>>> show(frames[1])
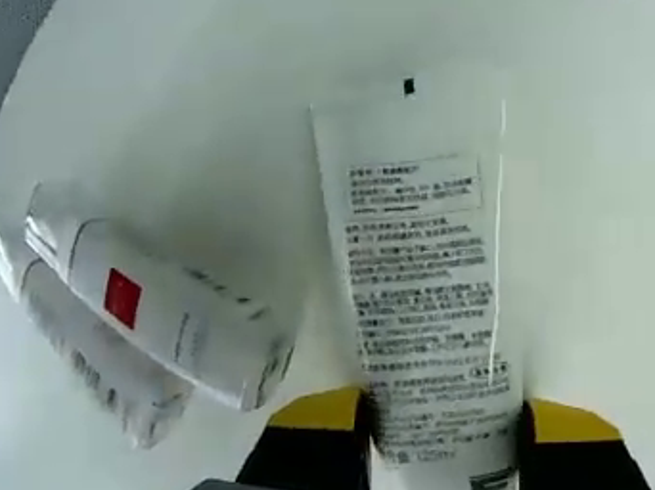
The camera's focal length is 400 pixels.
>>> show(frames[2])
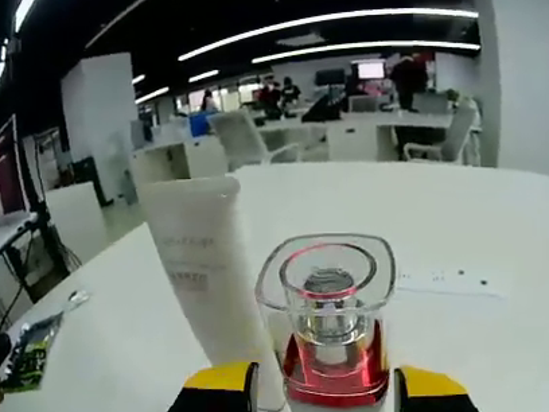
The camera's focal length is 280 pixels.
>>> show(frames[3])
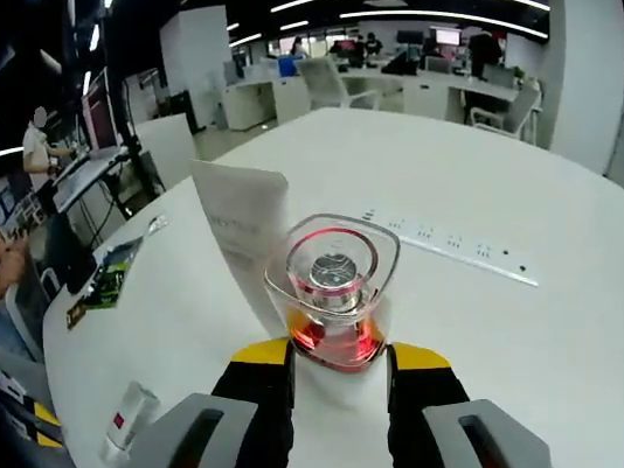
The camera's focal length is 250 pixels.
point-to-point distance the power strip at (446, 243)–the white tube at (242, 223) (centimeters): 27.8
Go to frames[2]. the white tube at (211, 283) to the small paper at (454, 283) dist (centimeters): 29.0
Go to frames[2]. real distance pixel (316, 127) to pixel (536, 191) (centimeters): 182.2
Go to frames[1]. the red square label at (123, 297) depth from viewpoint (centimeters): 11.4
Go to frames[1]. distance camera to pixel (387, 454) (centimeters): 9.9
